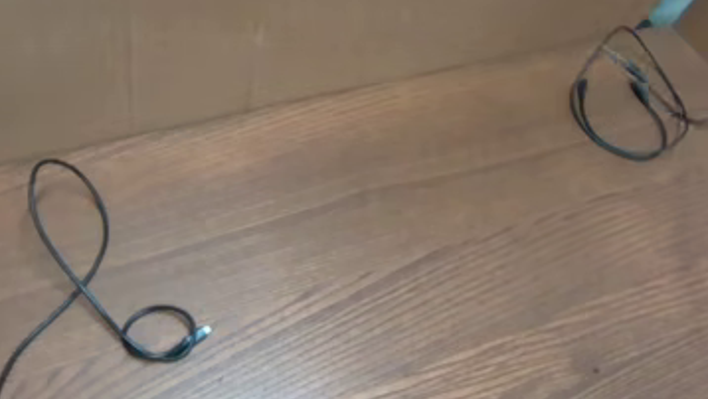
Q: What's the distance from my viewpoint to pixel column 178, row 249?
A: 66.7cm
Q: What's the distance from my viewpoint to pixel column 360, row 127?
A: 83.8cm
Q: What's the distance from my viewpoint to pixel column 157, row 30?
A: 64.7cm
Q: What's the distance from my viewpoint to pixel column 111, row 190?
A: 69.1cm
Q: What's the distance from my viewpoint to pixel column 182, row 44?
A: 67.7cm
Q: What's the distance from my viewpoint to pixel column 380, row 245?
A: 73.5cm
